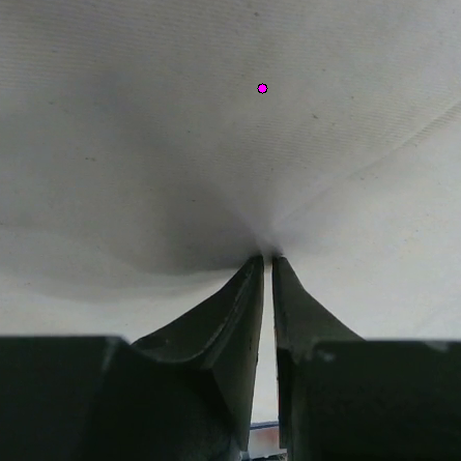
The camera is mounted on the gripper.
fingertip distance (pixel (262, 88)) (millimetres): 80
